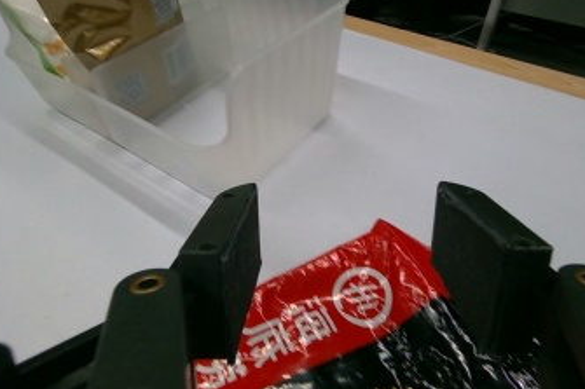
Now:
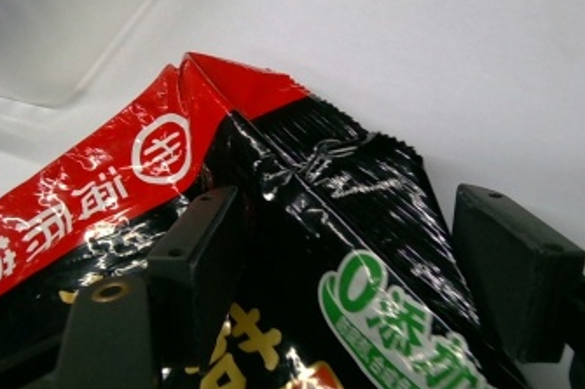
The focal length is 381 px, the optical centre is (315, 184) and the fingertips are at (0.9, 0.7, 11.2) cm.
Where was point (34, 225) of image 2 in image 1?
[256, 333]
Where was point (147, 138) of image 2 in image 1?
[347, 281]
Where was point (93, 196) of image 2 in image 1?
[307, 322]
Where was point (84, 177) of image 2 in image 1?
[293, 297]
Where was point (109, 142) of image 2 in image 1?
[316, 275]
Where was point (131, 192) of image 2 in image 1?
[338, 328]
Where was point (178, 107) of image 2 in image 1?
[380, 266]
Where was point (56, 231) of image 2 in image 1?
[276, 345]
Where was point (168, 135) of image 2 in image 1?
[365, 284]
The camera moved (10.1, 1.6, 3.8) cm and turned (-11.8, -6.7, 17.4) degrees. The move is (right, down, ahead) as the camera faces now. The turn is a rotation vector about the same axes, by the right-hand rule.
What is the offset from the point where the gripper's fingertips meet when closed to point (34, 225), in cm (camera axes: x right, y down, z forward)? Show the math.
In image 1: (256, 333)
Lens distortion: small
Without the rotation = (256, 333) rotated by (11.8, 6.7, -17.4) degrees = (335, 252)
Shift in x = 335 − 34 = 301 px
Pixels from centre = 335 − 315 = 20 px
Depth = (focal length × move right − pixels from centre × move ahead) / shift = (381 × 10.1 − 20 × 3.8) / 301 = (3848.1 − 76) / 301 = 3772.1 / 301 = 12.5 cm
Right of the camera = (x − centre x) × depth / focal length = (34 − 315) × 12.5 / 381 = -9.2 cm
Down from the camera = (y − centre y) × depth / focal length = (225 − 184) × 12.5 / 381 = 1.3 cm
Offset = (right, down, depth) − fingertips = (-9.2, 1.3, 12.5) − (0.9, 0.7, 11.2) = (-10.1, 0.6, 1.3) cm
Would the fingertips close on that exact spot? no
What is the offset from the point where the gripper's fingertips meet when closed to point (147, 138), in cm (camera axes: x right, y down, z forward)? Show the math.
In image 1: (347, 281)
Lens distortion: small
Without the rotation = (347, 281) rotated by (11.8, 6.7, -17.4) degrees = (406, 182)
Shift in x = 406 − 147 = 259 px
Pixels from centre = 406 − 315 = 91 px
Depth = (focal length × move right − pixels from centre × move ahead) / shift = (381 × 10.1 − 91 × 3.8) / 259 = (3848.1 − 345.8) / 259 = 3502.3 / 259 = 13.5 cm
Right of the camera = (x − centre x) × depth / focal length = (147 − 315) × 13.5 / 381 = -6.0 cm
Down from the camera = (y − centre y) × depth / focal length = (138 − 184) × 13.5 / 381 = -1.6 cm
Offset = (right, down, depth) − fingertips = (-6.0, -1.6, 13.5) − (0.9, 0.7, 11.2) = (-6.9, -2.3, 2.3) cm
Would the fingertips close on that exact spot? no
